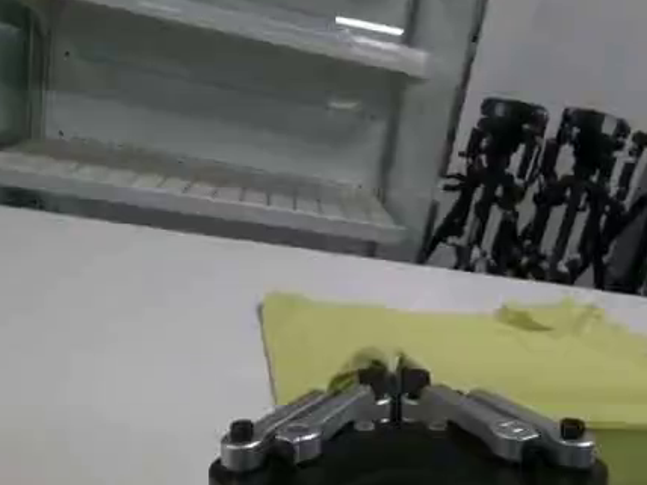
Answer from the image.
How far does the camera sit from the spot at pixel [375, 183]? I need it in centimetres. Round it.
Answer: Depth: 139 cm.
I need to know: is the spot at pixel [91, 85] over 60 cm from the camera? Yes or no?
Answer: Yes.
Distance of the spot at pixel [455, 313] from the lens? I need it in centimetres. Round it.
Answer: 53 cm or so.
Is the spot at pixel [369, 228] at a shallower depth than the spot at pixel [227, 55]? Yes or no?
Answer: Yes.
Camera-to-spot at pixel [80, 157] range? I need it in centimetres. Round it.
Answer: That's 116 cm.
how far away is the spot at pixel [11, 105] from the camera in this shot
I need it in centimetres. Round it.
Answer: It's about 122 cm away.
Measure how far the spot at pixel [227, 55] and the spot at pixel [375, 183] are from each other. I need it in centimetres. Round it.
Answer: roughly 51 cm
